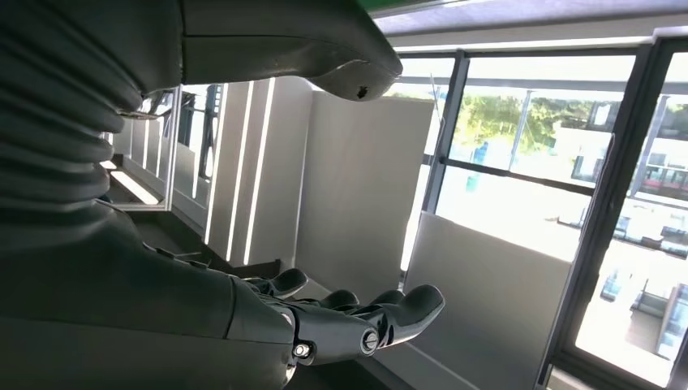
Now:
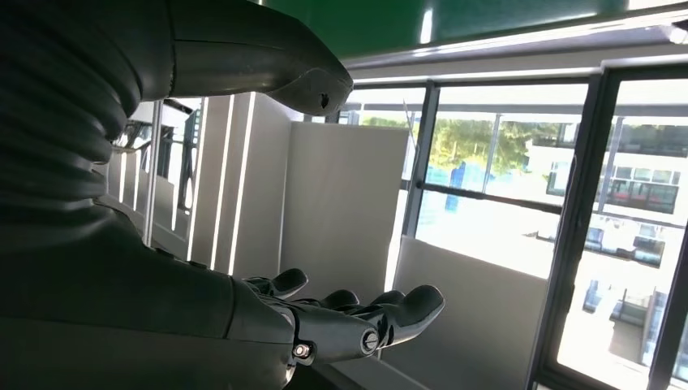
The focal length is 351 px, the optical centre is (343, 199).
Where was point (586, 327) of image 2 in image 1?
[604, 315]
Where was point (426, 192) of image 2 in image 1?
[448, 169]
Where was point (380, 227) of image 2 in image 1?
[400, 203]
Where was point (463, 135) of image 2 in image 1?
[488, 113]
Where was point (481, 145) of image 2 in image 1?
[506, 125]
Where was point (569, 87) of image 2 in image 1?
[613, 59]
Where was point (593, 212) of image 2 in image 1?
[626, 196]
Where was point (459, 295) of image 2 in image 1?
[477, 275]
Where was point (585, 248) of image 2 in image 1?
[613, 233]
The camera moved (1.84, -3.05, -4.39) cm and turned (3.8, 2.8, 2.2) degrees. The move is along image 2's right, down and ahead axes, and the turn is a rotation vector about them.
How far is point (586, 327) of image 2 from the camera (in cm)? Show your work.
In image 1: (604, 315)
Lens distortion: small
Corrected for the turn = (604, 315) rotated by (-3.8, -2.8, -2.2) degrees = (588, 327)
Disparity in x = 588 - 586 = 2 px, too small to triangulate
Depth by eye ≈ 244.1 cm
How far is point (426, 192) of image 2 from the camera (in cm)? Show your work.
In image 1: (448, 169)
Lens distortion: small
Corrected for the turn = (448, 169) rotated by (-3.8, -2.8, -2.2) degrees = (428, 189)
Disparity in y = 189 - 192 = -3 px, too small to triangulate
Depth by eye ≈ 322.1 cm
